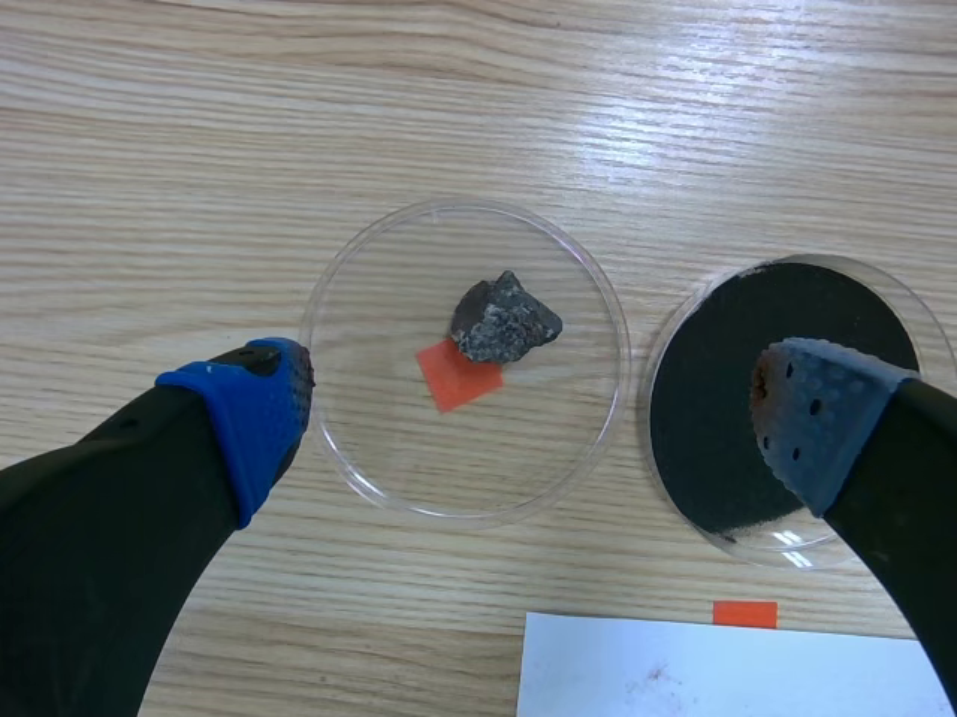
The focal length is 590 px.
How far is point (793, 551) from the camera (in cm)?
18.0
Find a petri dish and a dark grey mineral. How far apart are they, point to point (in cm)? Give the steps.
Petri dish: pixel (489, 462), depth ~ 17.9 cm
Dark grey mineral: pixel (500, 321), depth ~ 16.5 cm
Gap across the image ~ 4.2 cm
Depth gap = 17.9 - 16.5 = 1.4 cm
Straight-line distance = sqrt(gap across the image**2 + depth gap**2) = sqrt(4.2**2 + 1.4**2) = 4.4 cm
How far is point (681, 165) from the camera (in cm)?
17.6
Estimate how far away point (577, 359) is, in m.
0.178
